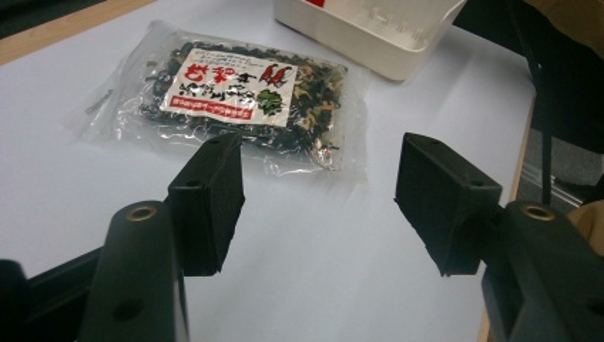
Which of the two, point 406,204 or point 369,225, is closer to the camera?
point 406,204

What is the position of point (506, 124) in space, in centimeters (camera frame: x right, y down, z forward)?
(26.0, -5.7, 38.7)

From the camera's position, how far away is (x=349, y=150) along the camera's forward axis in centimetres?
30.3

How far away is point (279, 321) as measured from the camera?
0.706 feet

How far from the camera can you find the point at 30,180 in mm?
247

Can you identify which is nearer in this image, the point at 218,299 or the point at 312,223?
the point at 218,299

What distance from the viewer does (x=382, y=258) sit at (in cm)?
25.5

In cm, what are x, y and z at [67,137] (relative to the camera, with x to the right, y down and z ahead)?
(-21.0, -2.9, 27.6)

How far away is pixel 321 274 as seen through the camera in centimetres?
24.0

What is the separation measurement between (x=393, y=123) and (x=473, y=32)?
1.065 feet

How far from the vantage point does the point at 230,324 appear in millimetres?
209

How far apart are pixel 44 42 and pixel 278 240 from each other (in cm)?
36.2

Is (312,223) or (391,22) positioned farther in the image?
(391,22)

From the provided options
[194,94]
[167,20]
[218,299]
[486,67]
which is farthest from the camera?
[486,67]

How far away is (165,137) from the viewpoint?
0.277 metres

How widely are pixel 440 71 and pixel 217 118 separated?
321 mm

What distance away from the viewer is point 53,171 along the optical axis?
0.255 m

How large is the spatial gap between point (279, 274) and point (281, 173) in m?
0.090

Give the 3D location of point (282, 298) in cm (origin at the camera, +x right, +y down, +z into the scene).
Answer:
(-1.3, 9.4, 22.4)

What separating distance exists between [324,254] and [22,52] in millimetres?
393

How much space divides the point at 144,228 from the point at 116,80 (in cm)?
31.5

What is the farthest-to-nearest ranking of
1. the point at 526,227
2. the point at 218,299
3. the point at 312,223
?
the point at 312,223 > the point at 218,299 > the point at 526,227

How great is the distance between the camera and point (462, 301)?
9.63 inches
